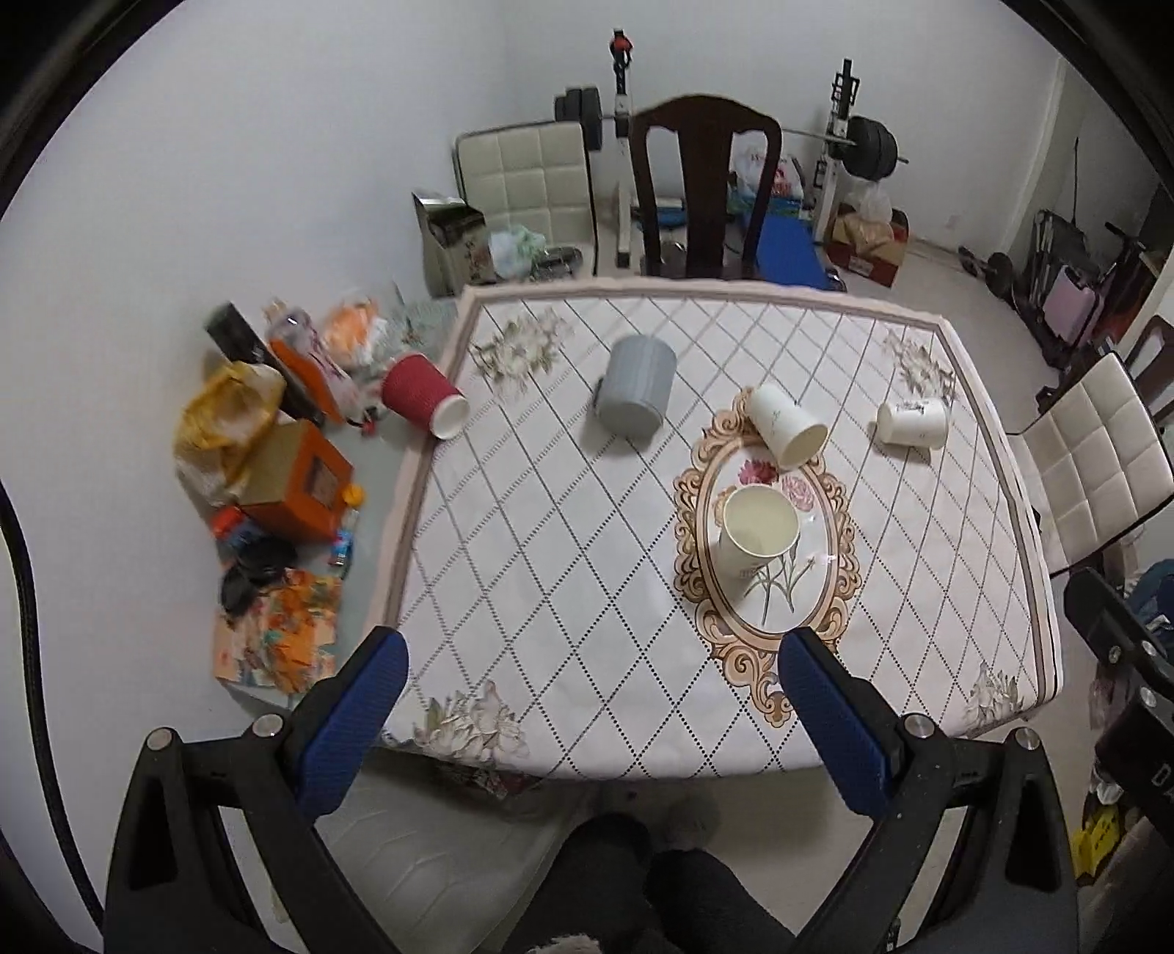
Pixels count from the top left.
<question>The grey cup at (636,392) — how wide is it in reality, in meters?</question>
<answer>Around 0.080 m across.</answer>
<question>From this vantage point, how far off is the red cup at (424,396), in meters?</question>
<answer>About 0.521 m.</answer>
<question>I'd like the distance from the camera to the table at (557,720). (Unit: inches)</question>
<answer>The table at (557,720) sits about 15.8 in away.</answer>
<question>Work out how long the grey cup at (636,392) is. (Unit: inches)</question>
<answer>Maybe 5.1 in.</answer>
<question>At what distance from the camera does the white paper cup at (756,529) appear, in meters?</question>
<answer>It's 0.394 m away.</answer>
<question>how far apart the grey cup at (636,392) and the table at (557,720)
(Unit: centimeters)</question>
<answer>roughly 35.0 cm</answer>
